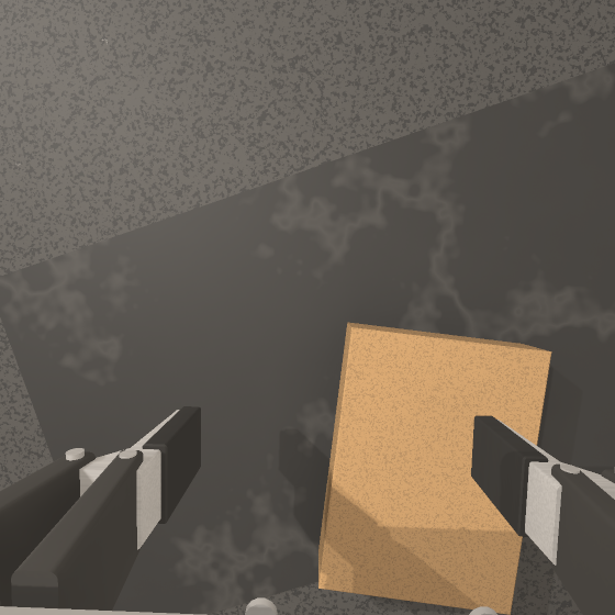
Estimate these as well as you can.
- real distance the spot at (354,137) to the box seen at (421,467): 17.6 cm.
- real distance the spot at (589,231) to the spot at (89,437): 30.4 cm.
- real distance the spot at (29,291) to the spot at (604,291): 32.2 cm.
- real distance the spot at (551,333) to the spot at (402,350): 9.3 cm.
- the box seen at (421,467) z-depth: 18.7 cm.
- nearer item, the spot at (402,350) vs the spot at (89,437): The spot at (402,350).
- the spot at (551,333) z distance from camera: 21.1 cm.
